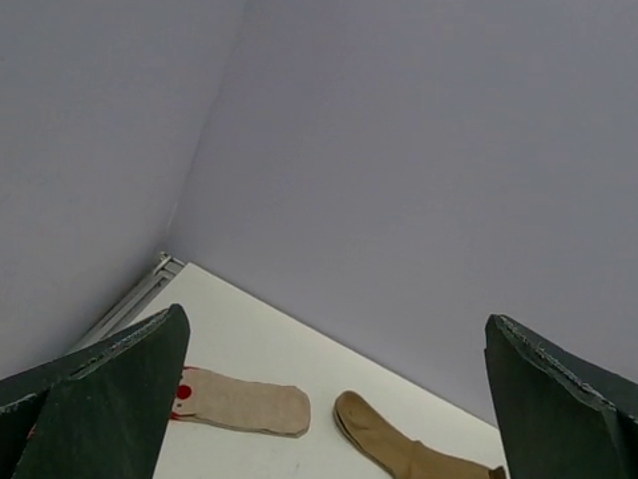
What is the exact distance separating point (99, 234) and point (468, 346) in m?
0.579

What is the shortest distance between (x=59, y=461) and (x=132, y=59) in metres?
0.469

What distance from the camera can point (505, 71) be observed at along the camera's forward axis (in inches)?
25.20

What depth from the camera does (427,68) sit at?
0.665 metres

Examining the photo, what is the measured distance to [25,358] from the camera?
23.93 inches

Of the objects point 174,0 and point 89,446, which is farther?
point 174,0

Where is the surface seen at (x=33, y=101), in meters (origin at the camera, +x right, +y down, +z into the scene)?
(-0.208, -0.100, 0.397)

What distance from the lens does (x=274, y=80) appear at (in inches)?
28.67

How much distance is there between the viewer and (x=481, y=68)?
0.646 metres

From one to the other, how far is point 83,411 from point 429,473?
2.470ft

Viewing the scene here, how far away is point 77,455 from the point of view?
0.305ft

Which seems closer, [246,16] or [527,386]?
[527,386]

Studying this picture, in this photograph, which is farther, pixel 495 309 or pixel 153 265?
pixel 153 265

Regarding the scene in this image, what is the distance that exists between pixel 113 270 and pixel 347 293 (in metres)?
0.354

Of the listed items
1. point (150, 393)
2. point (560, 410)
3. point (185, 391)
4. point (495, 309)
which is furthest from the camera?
point (495, 309)

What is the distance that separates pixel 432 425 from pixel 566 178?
1.459 ft

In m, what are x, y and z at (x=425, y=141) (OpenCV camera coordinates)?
(0.147, -0.133, 0.709)

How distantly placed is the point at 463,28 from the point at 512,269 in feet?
1.139

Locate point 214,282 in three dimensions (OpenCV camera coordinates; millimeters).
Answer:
(-175, 74, 892)

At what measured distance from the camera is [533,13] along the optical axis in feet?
1.976

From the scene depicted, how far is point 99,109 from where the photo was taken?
1.592ft

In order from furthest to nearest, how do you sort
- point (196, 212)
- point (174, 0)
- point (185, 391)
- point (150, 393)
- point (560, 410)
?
point (196, 212) → point (185, 391) → point (174, 0) → point (150, 393) → point (560, 410)

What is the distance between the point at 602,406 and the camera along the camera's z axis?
78mm
